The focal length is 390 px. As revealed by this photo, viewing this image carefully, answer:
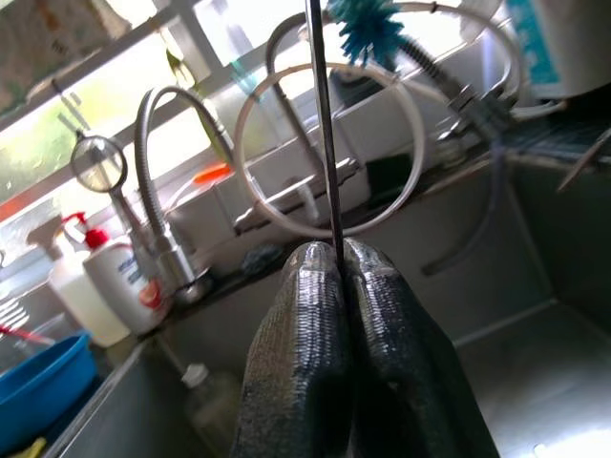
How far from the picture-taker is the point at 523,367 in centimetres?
43.8

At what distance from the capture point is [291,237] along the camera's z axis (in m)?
0.525

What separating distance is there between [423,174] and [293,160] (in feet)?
0.581

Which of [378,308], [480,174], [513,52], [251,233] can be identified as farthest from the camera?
[251,233]

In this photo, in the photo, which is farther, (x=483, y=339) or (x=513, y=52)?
(x=483, y=339)

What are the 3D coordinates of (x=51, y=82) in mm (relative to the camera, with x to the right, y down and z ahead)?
(-365, -205, 532)

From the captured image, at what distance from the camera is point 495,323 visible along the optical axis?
1.686 feet

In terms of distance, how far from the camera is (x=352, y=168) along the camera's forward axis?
1.630ft

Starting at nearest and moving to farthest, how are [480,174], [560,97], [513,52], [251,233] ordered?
1. [513,52]
2. [560,97]
3. [480,174]
4. [251,233]

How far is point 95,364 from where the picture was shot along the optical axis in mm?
513

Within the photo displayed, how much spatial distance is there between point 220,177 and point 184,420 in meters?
0.337

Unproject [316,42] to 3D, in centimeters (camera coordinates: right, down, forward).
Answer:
(0.2, -4.0, 8.2)

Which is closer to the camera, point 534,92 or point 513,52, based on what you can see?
point 513,52

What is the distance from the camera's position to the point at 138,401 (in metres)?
0.458

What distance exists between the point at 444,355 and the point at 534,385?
444 mm

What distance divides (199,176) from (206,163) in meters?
0.023

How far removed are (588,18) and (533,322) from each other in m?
0.348

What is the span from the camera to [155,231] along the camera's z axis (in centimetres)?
33.3

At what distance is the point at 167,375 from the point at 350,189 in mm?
361

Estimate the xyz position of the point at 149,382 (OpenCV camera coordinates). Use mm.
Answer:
(-206, 201, 487)

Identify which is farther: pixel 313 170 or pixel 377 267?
pixel 313 170

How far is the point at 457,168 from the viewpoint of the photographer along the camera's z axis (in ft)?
1.584

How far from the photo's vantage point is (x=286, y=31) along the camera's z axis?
424 mm
